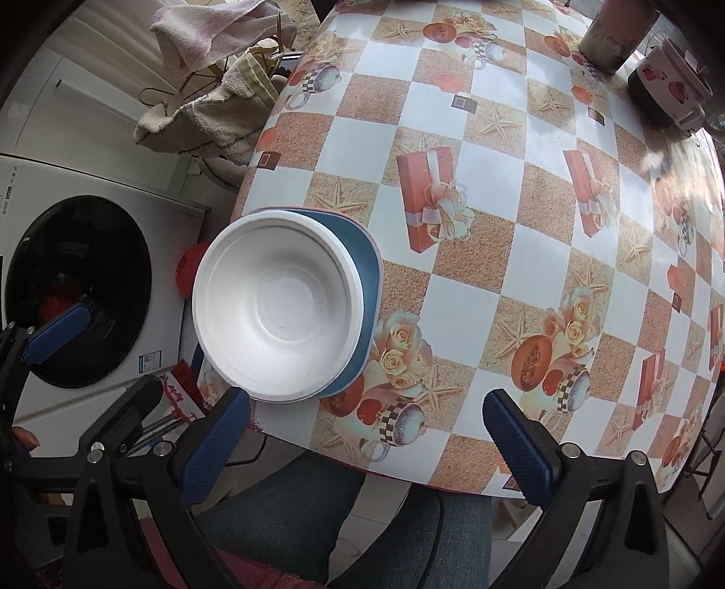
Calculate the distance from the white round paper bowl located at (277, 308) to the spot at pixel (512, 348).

20.4 centimeters

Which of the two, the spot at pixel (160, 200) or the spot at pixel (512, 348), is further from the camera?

the spot at pixel (160, 200)

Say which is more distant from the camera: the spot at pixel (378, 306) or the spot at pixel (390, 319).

the spot at pixel (390, 319)

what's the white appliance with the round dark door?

It looks like a front-loading washing machine.

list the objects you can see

A tablecloth-covered table, a bowl, a blue tray-like item under it, a front-loading washing machine, hanging cloths, a mug, a cylindrical container, someone's legs and black gripper parts.

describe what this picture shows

A wide-angle view from above of a white bowl resting on a blue item on a table with a checkered, printed cloth, with black and blue gripper fingers in the foreground and a person's jeans-clad legs below.

